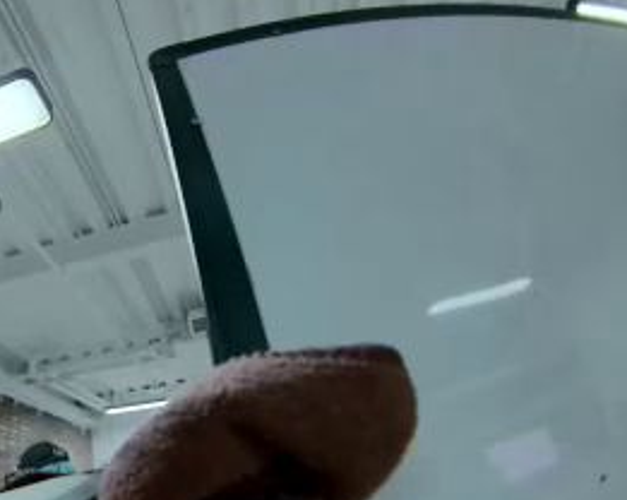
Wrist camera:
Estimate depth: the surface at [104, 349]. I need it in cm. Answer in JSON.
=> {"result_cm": 285.3}
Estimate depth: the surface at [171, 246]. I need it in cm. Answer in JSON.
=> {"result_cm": 197.7}
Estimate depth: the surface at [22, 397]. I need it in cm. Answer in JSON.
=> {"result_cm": 253.9}
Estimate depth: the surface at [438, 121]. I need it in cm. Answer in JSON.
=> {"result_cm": 24.4}
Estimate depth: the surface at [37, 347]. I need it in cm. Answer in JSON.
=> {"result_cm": 253.9}
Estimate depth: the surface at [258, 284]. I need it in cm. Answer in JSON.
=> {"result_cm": 16.1}
